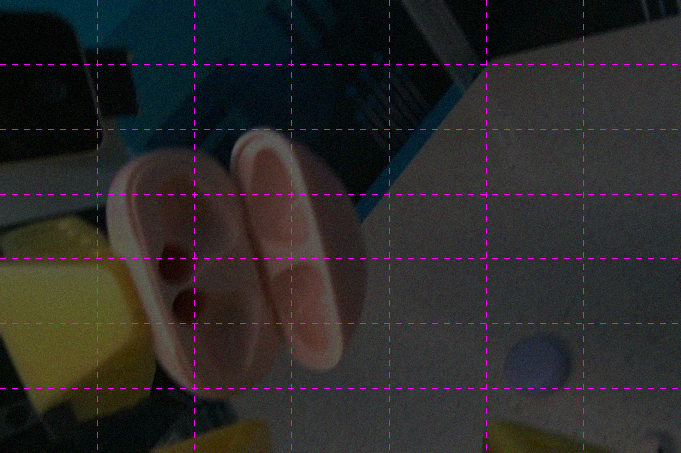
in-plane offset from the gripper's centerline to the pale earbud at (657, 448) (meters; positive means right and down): [0.172, 0.140]
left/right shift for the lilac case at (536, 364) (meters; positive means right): 0.127
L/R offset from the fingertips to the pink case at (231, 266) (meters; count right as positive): -0.028
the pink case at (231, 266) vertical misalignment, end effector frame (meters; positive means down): -0.035
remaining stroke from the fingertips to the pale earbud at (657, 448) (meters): 0.128
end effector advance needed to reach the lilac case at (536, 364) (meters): 0.214
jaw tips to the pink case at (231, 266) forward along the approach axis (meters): 0.011
